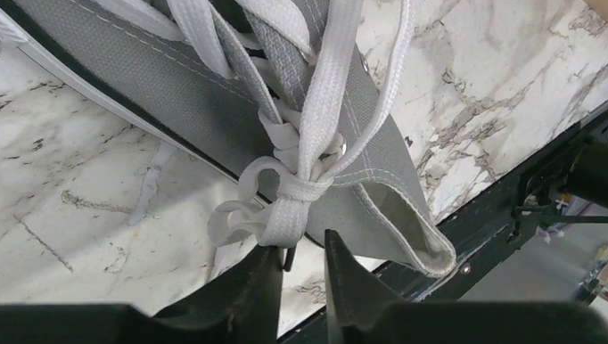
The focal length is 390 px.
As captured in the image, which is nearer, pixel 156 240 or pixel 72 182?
pixel 72 182

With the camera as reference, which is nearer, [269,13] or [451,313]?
[451,313]

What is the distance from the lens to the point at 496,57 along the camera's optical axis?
263 millimetres

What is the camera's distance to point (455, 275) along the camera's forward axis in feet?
1.186

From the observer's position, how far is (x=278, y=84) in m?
0.112

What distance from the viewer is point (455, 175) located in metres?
0.295

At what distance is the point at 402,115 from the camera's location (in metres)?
0.233

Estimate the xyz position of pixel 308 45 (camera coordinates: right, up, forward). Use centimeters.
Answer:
(0.2, 3.6, 11.2)

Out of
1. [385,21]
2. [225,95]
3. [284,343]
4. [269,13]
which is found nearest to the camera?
[269,13]

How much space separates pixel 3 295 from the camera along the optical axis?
0.147 meters

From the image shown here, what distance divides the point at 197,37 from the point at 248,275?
2.40 inches

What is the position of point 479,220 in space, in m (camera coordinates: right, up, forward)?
(0.162, -0.045, 0.348)

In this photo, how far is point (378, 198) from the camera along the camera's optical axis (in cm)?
17.4

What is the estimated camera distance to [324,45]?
0.113m

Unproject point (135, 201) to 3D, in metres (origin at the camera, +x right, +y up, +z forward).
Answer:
(-0.069, -0.012, 0.161)

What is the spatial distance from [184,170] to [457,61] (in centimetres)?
18.0

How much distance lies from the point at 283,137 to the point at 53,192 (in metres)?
0.092

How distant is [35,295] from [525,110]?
35.1 cm

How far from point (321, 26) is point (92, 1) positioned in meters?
0.061

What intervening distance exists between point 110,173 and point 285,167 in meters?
0.077

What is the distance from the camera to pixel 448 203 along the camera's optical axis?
12.07 inches

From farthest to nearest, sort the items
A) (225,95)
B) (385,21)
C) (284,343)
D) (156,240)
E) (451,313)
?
(284,343) → (385,21) → (156,240) → (225,95) → (451,313)

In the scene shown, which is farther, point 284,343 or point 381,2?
point 284,343
